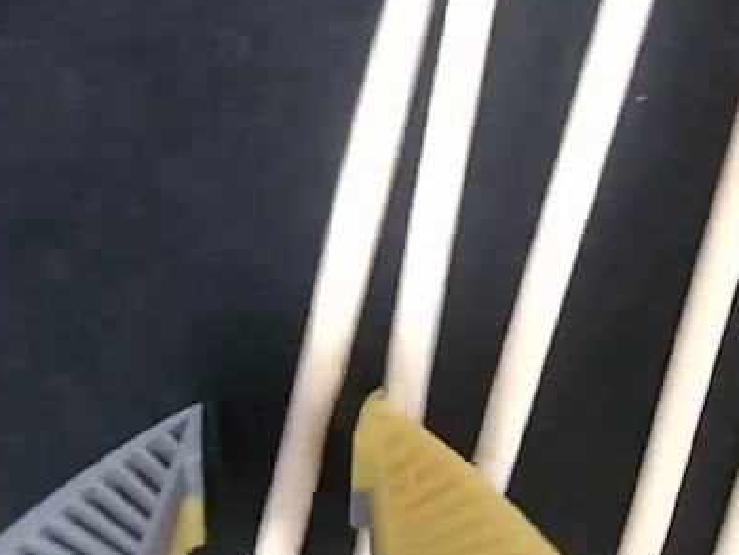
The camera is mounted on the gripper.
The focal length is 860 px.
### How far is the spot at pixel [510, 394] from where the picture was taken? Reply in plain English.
Looks like 13.2 centimetres.

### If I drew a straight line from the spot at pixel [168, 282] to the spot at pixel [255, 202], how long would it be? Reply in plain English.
About 1.7 centimetres, straight-line.

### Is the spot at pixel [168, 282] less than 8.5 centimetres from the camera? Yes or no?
No

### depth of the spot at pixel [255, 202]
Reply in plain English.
About 11.7 centimetres.

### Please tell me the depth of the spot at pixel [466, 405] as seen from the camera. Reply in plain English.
Depth: 13.2 centimetres.

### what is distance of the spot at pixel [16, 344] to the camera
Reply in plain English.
The camera is 11.6 centimetres from the spot at pixel [16, 344].

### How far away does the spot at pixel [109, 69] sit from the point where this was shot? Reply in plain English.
Close to 10.9 centimetres.

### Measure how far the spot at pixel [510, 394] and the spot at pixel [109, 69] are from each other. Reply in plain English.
About 7.4 centimetres apart.

